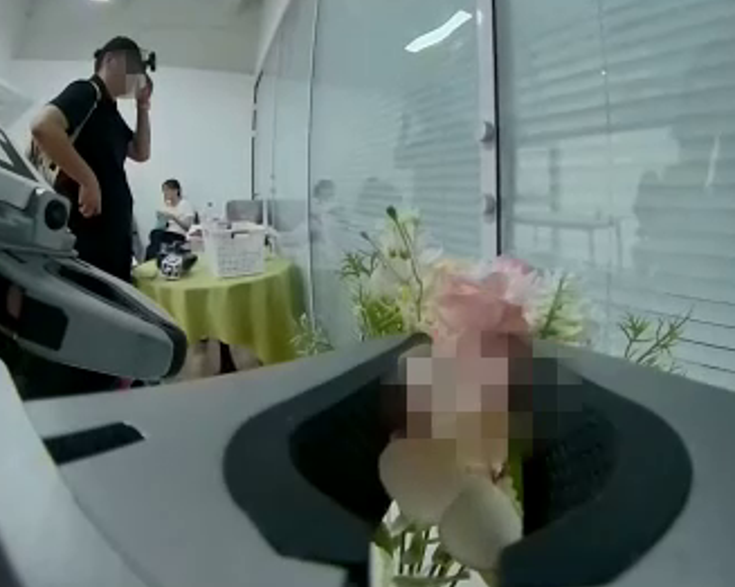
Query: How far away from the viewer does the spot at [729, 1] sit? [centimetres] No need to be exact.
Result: The camera is 11 cm from the spot at [729, 1].
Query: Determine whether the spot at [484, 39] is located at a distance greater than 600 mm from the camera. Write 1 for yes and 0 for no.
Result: 0
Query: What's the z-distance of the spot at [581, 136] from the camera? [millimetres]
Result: Around 305 mm.
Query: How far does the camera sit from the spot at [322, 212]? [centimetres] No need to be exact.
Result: I'd say 128 cm.
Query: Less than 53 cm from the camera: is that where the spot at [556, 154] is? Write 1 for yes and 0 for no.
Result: 1
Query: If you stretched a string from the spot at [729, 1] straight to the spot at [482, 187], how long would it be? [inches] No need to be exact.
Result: Close to 15 in.
